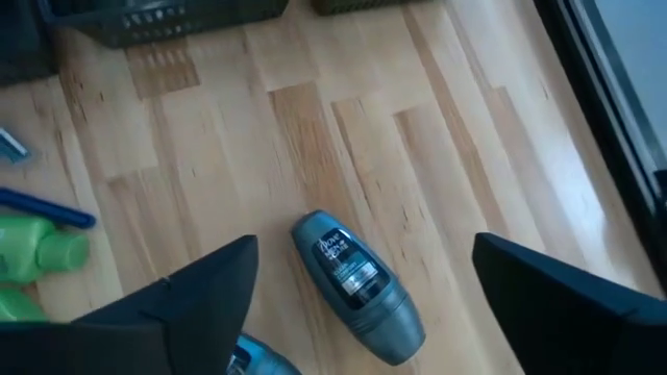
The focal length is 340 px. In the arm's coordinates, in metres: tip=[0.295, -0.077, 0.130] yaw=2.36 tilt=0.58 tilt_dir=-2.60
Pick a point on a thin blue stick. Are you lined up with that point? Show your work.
Thin blue stick: at (47, 208)
Going straight down, the gripper lands at: (330, 251)
Offset right in the picture ≈ -0.172 m
Offset up in the picture ≈ 0.023 m
Picture right, in the arm's axes = (cos(yaw), sin(yaw)) = (cos(2.36), sin(2.36)) = (-0.710, 0.704)
Picture up, in the arm's axes = (-sin(yaw), cos(yaw)) = (-0.704, -0.710)
Move = offset right × picture right + offset up × picture up = -0.172 × (-0.710, 0.704) + 0.023 × (-0.704, -0.710) = (0.106, -0.137) m
Goal = tip + move = (0.295, -0.077) + (0.106, -0.137) = (0.401, -0.214) m
Distance to move = √(0.106² + (-0.137)²) = 0.173 m
Lined up (within 0.02 m)? 0.173 ≥ 0.02, so no
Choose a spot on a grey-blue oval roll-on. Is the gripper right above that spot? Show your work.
Grey-blue oval roll-on: at (357, 283)
Going straight down, the gripper lands at: (330, 251)
Offset right in the picture ≈ 0.016 m
Offset up in the picture ≈ -0.019 m
Picture right, in the arm's axes = (cos(yaw), sin(yaw)) = (cos(2.36), sin(2.36)) = (-0.710, 0.704)
Picture up, in the arm's axes = (-sin(yaw), cos(yaw)) = (-0.704, -0.710)
Move = offset right × picture right + offset up × picture up = 0.016 × (-0.710, 0.704) + (-0.019) × (-0.704, -0.710) = (0.002, 0.025) m
Goal = tip + move = (0.295, -0.077) + (0.002, 0.025) = (0.297, -0.052) m
Distance to move = √(0.002² + 0.025²) = 0.025 m
Lined up (within 0.02 m)? 0.025 ≥ 0.02, so no
